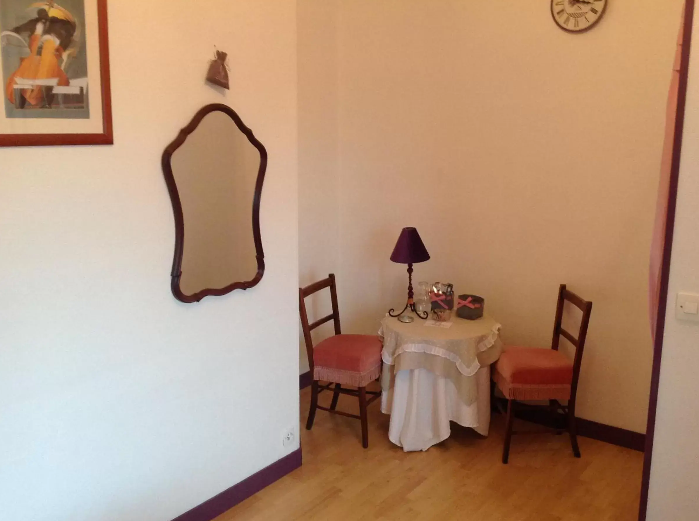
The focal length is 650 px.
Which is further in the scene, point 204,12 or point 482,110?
point 482,110

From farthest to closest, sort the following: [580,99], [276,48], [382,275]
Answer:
[382,275] > [580,99] > [276,48]

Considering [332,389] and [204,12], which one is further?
[332,389]

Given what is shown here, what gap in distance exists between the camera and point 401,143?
3.96m

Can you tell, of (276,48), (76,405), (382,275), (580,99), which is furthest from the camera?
(382,275)

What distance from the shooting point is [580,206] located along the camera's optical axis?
336 cm

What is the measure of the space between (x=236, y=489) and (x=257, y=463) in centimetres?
15

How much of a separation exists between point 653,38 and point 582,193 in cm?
80

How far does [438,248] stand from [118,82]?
2233 millimetres

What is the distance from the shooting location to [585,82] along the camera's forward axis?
325 cm

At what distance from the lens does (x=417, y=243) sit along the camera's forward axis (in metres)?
3.54

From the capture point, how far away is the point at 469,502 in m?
2.87

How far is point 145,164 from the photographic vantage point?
2.29 meters

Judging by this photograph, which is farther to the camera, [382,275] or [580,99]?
[382,275]

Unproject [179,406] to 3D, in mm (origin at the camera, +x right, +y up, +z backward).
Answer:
(-663, -569, -2536)

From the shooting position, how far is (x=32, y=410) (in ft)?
6.75

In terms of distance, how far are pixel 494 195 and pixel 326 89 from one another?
4.14 ft

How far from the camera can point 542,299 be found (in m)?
3.56

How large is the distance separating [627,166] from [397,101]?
141 cm

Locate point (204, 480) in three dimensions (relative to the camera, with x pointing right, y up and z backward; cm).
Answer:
(-60, -92, -269)

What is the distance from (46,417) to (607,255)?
2.65 meters

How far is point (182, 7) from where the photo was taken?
2355mm

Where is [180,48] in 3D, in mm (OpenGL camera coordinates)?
(-615, 771, -2363)
